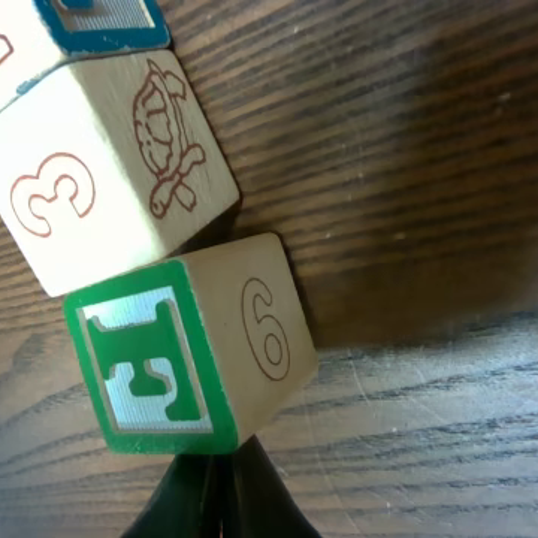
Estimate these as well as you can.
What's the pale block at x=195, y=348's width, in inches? 1.7 inches
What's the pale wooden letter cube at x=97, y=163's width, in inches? 1.6 inches
